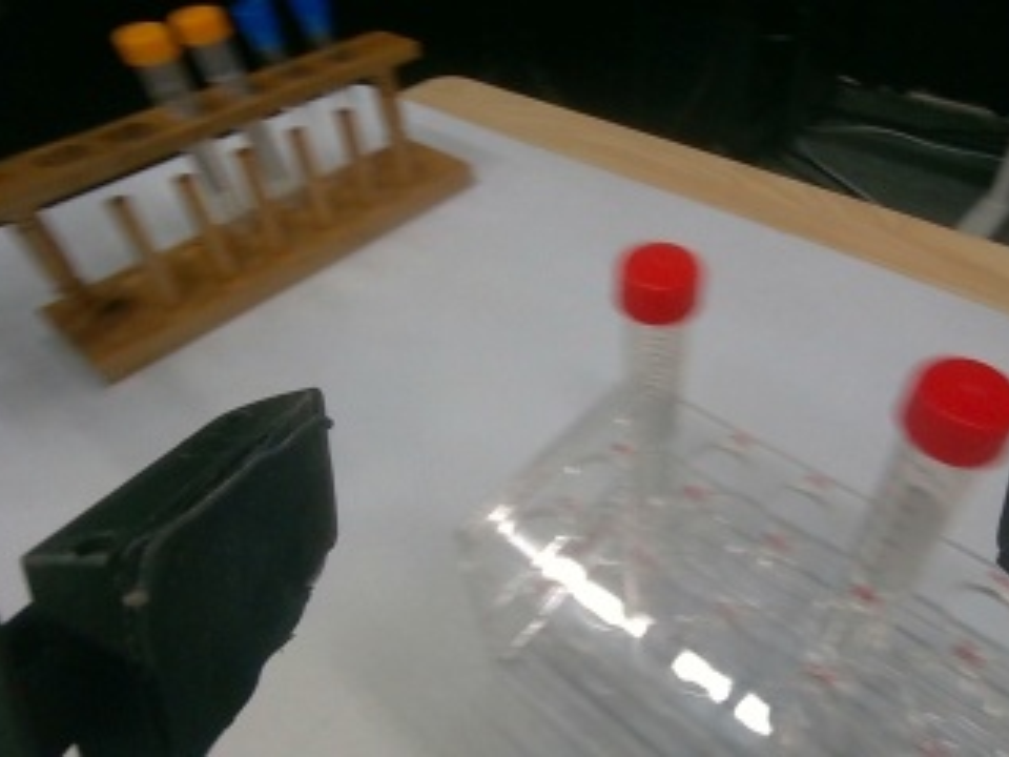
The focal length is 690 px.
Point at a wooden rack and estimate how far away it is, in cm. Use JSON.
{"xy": [130, 316], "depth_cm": 33.8}
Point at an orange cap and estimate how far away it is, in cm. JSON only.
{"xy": [143, 39], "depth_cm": 30.3}
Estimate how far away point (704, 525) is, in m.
0.178
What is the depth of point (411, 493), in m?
0.273
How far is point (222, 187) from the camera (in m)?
0.368
